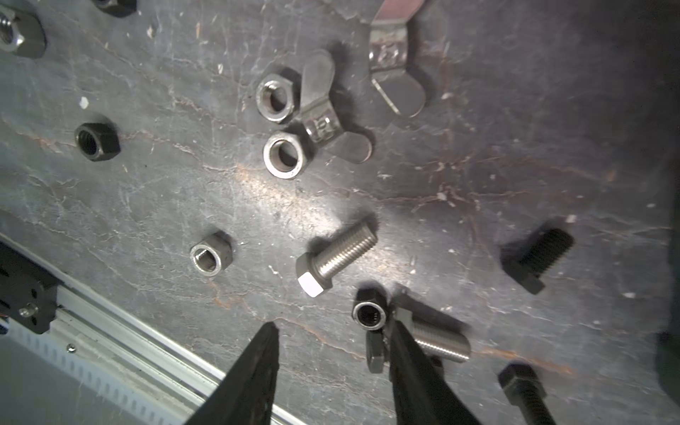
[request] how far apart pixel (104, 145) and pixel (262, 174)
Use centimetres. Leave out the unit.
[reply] 10.7
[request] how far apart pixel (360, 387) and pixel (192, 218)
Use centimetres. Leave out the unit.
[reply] 17.2
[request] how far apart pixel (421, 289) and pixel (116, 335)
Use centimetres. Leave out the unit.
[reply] 27.9
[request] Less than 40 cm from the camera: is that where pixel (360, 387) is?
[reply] yes
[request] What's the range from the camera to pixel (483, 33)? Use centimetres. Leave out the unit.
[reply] 10.8
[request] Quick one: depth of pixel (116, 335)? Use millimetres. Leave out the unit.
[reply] 225
